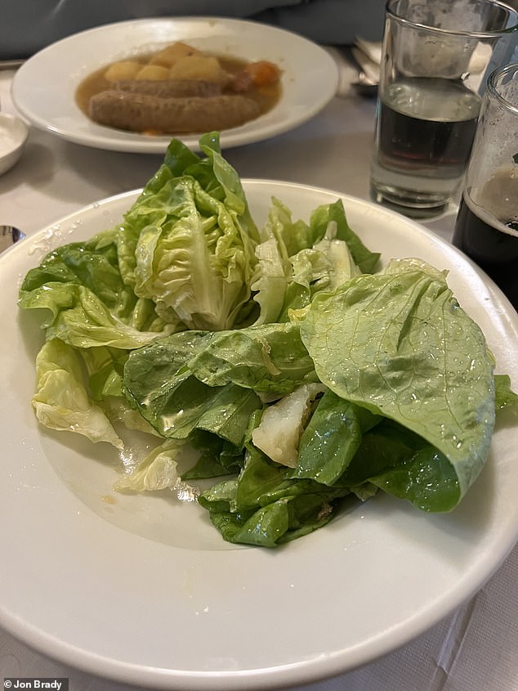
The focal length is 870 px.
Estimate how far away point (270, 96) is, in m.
0.741
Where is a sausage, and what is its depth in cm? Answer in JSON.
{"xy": [170, 112], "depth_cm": 67.8}
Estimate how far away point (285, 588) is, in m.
0.431
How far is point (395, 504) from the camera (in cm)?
45.2
